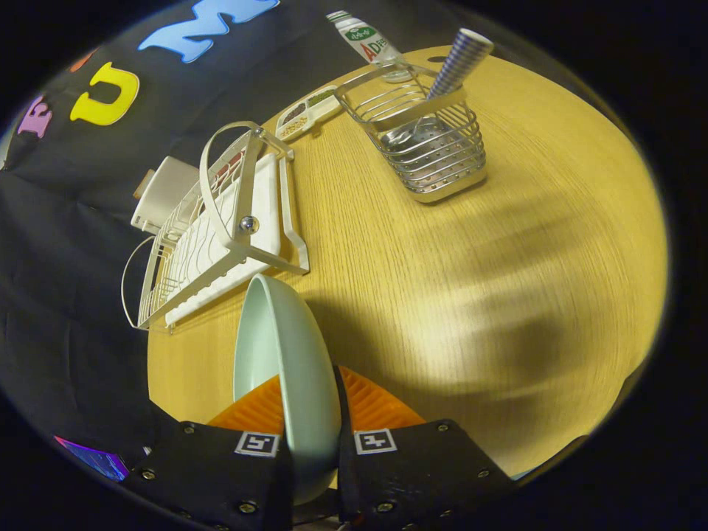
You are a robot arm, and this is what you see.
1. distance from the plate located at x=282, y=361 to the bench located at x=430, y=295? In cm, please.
roughly 10.8 cm
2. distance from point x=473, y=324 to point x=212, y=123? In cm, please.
roughly 83.1 cm
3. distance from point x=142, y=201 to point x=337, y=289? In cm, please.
roughly 48.7 cm
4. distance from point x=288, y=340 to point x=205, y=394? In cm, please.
roughly 28.7 cm
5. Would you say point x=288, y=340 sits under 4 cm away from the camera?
no
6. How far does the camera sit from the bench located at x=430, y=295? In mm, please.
roughly 157 mm
